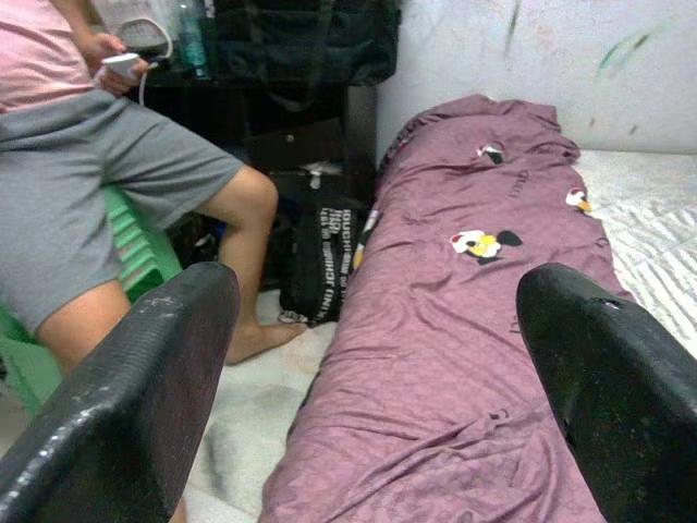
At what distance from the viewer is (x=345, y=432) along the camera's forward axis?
0.501 meters

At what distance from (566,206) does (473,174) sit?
0.239 m

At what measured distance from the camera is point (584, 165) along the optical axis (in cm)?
125.9

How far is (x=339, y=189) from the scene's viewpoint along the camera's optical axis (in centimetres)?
125.7

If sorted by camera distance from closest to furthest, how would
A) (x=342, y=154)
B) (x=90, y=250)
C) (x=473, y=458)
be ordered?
(x=473, y=458) → (x=90, y=250) → (x=342, y=154)

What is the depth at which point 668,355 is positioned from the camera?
62 millimetres

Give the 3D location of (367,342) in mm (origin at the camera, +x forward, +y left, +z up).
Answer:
(636, -20, -116)

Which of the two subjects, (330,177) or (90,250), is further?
(330,177)

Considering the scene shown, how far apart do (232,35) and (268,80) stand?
0.138 m

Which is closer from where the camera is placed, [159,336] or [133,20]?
[159,336]

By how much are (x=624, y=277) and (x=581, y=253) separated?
0.264 ft

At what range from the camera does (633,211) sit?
99.4 centimetres

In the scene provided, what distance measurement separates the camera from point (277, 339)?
1.207 metres

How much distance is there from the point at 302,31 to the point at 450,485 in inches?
38.26

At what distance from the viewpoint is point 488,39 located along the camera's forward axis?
130.1cm

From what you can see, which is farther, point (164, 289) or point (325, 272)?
point (325, 272)

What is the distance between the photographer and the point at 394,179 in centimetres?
114.7

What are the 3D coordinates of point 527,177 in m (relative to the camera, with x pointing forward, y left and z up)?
(1.099, -0.431, 0.208)

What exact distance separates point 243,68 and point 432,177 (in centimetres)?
54.0

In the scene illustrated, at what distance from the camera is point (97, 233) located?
687 mm

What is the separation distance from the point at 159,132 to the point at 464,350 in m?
0.692

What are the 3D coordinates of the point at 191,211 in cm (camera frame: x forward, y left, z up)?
(89.7, 32.7, 10.0)

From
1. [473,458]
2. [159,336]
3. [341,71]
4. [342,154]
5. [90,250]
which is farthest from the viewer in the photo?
[342,154]
